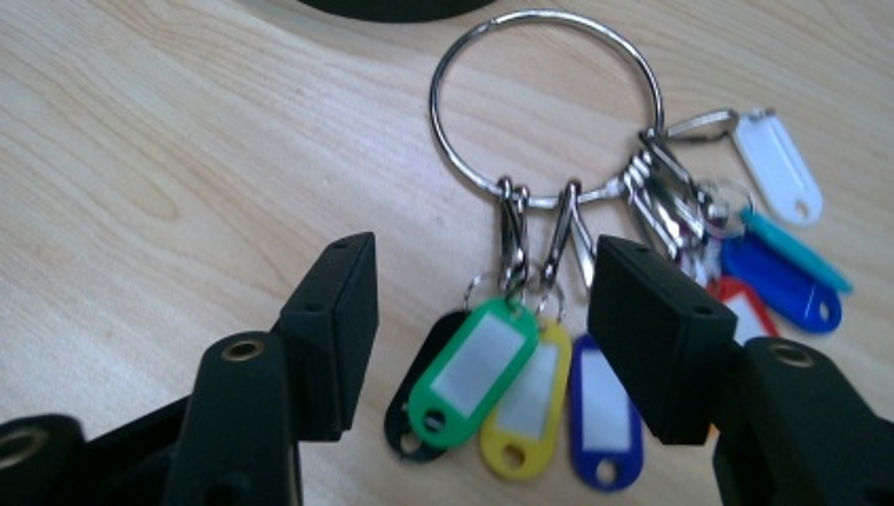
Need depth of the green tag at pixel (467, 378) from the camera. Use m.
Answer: 0.131 m.
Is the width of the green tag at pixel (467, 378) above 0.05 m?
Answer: No.
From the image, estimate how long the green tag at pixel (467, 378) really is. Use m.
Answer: 0.047 m.
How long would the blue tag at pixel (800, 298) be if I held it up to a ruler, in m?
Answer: 0.048 m.
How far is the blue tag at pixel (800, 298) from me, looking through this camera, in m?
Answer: 0.153 m.
